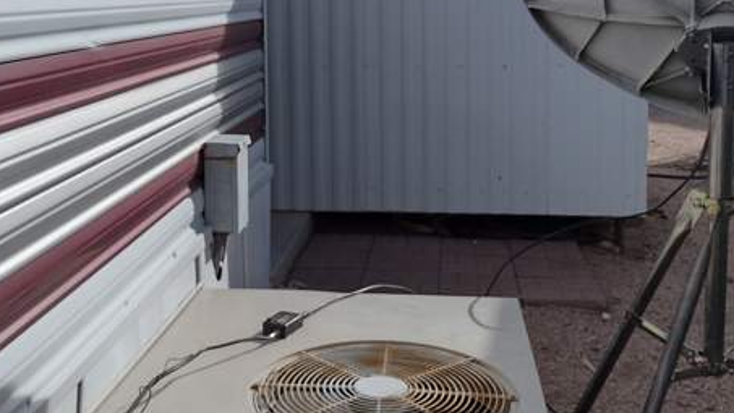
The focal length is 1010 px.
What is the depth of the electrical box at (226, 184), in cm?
250.1
